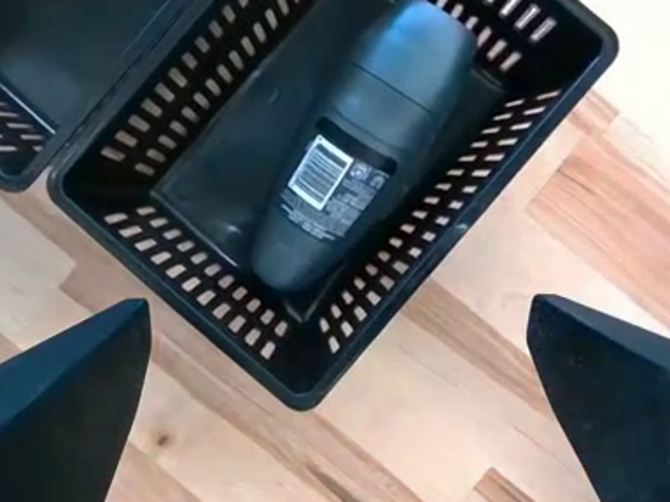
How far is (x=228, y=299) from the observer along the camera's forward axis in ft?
0.669

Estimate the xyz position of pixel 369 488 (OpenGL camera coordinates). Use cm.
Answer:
(1.4, -9.9, -24.0)

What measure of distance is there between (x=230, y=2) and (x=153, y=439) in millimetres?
175

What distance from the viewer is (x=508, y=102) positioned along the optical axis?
23.0 centimetres

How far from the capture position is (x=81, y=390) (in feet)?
0.253

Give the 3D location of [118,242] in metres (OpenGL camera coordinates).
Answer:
(-0.070, 0.003, -0.179)

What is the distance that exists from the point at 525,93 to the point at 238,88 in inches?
4.47

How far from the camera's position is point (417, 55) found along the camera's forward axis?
0.188 metres

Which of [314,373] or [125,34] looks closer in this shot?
[314,373]

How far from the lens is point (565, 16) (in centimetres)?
18.6

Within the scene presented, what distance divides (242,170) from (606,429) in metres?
0.176

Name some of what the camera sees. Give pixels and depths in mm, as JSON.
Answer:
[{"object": "end tray", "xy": [181, 198], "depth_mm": 233}]

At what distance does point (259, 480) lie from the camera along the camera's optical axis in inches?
9.38

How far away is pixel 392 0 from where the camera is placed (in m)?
0.235

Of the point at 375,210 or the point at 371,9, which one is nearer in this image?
the point at 375,210

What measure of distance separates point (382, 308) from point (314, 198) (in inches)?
1.95

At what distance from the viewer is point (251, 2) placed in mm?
199

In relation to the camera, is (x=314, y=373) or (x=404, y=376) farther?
(x=404, y=376)
